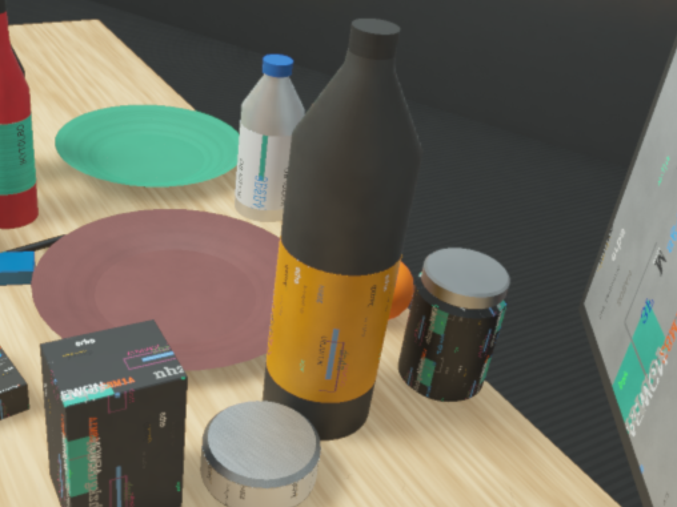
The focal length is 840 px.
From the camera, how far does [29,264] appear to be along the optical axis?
2.506 feet

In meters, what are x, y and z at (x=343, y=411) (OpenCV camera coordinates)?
(0.003, 0.120, 0.639)

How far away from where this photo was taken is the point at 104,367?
509 mm

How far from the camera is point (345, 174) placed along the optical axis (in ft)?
1.733

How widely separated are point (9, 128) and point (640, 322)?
581 mm

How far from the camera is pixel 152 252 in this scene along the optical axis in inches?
32.72

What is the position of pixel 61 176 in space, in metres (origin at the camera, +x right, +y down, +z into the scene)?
(-0.314, -0.088, 0.943)

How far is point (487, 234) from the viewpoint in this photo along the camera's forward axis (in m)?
2.767

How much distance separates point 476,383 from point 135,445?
0.301m

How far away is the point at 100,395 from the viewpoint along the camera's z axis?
1.601 feet

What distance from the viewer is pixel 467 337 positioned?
665mm

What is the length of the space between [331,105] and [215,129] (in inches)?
21.63

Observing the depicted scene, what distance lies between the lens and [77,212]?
88.3 centimetres

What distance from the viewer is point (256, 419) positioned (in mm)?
610

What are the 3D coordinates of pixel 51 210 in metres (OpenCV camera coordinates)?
(-0.304, -0.045, 0.878)
